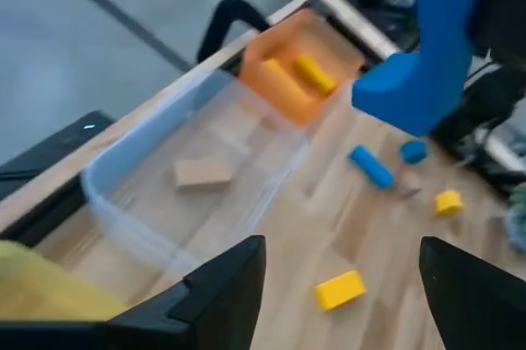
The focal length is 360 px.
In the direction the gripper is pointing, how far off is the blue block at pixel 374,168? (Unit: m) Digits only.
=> 0.423
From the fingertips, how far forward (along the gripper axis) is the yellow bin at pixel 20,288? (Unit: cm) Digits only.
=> 13.1
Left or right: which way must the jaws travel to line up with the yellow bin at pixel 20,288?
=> left
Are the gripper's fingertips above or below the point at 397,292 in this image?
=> above
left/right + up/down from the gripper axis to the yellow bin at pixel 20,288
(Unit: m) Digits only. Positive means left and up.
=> [0.239, -0.106]
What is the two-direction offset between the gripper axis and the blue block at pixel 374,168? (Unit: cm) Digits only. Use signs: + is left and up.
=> [-7.5, -9.5]
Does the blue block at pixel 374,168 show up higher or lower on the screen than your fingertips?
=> higher
